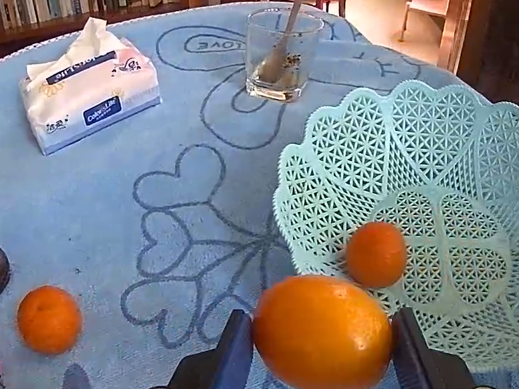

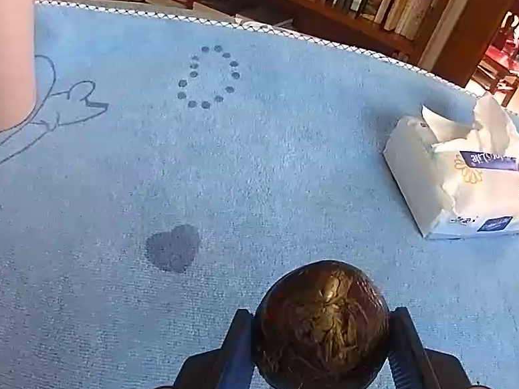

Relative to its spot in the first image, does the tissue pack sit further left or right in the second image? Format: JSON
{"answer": "right"}
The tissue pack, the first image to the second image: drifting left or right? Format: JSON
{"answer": "right"}
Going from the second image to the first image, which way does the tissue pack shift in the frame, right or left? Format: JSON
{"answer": "left"}
